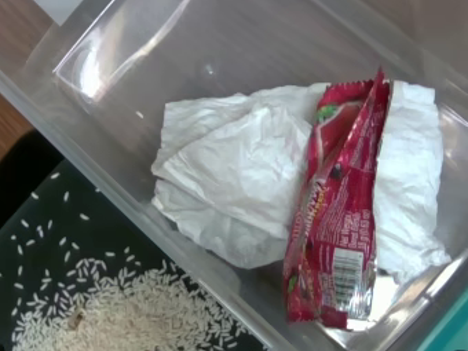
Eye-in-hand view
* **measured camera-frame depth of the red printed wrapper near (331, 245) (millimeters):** 240
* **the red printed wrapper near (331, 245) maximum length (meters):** 0.130
